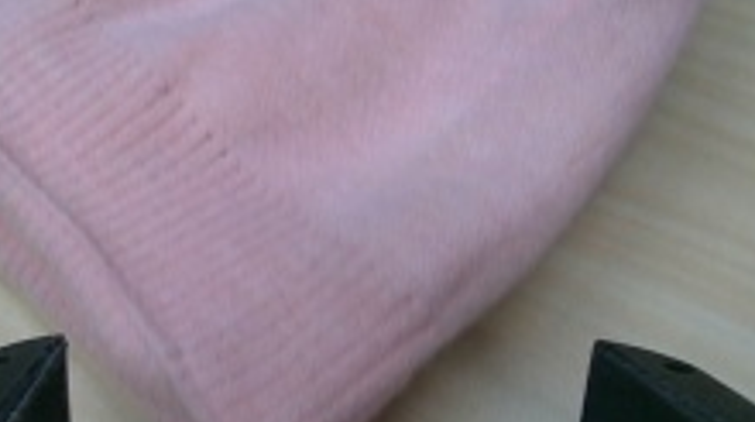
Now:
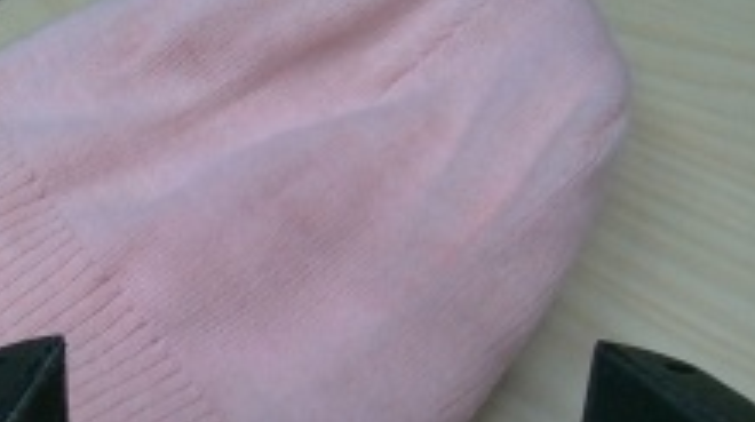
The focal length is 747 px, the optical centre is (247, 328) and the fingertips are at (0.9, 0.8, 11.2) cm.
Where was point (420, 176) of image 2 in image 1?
out of view
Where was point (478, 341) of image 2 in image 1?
[601, 95]
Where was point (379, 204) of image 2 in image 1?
out of view
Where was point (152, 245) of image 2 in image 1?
[216, 49]
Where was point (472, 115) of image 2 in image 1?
out of view
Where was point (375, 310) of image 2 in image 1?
[468, 100]
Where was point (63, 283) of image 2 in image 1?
[120, 97]
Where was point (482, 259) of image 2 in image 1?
[592, 16]
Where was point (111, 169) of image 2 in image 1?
out of view
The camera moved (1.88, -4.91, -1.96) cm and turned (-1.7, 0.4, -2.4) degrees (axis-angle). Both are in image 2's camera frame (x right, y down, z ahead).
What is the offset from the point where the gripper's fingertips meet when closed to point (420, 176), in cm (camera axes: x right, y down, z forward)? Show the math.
Same point in image 1: out of view, so can't triangulate
Depth ≈ 19.1 cm
Right of the camera = (x − centre x) × depth ÷ focal length = (420 − 247) × 19.1 ÷ 747 = 4.4 cm
Down from the camera = (y − centre y) × depth ÷ focal length = (176 − 328) × 19.1 ÷ 747 = -3.9 cm
Offset = (right, down, depth) − fingertips = (4.4, -3.9, 19.1) − (0.9, 0.8, 11.2) = (3.5, -4.7, 7.9) cm
If I closed now, would that point be between the fingertips? no
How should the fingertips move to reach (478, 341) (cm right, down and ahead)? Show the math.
Same point in image 1: (601, 95)
Lens distortion: small
With the camera's turn undone = (601, 95) rotated by (1.7, -0.4, 2.4) degrees = (608, 86)
Parallax in y = 86 − 341 = -255 px
Pixels from centre = 86 − 328 = -242 px
Depth = (focal length × move down − pixels from centre × move ahead) ÷ parallax = (747 × (-4.91) − (-242) × (-1.96)) ÷ (-255) = (-3667.77 − 474.32) ÷ (-255) = -4142.09 ÷ (-255) = 16.2 cm
Right of the camera = (x − centre x) × depth ÷ focal length = (478 − 247) × 16.2 ÷ 747 = 5.0 cm
Down from the camera = (y − centre y) × depth ÷ focal length = (341 − 328) × 16.2 ÷ 747 = 0.3 cm
Offset = (right, down, depth) − fingertips = (5.0, 0.3, 16.2) − (0.9, 0.8, 11.2) = (4.1, -0.5, 5.0) cm
If I closed now, would that point be between the fingertips? no
